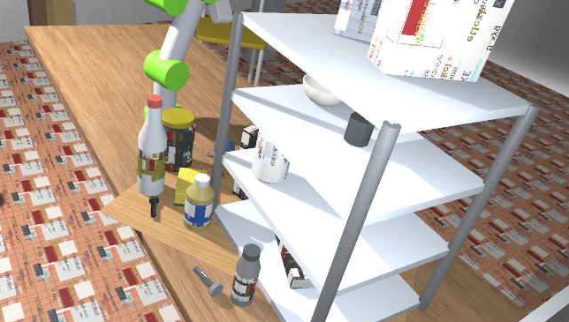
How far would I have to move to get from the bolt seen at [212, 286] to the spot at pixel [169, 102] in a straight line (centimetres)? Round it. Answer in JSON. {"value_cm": 61}
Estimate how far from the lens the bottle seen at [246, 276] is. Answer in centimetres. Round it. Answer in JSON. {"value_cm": 76}
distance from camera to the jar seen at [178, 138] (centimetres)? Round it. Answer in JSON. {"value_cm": 104}
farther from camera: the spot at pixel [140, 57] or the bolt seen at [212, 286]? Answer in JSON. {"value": "spot at pixel [140, 57]"}
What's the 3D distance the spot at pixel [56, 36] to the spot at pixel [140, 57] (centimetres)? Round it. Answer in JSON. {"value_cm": 33}
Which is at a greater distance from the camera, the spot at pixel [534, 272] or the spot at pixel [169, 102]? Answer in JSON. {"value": "spot at pixel [534, 272]"}
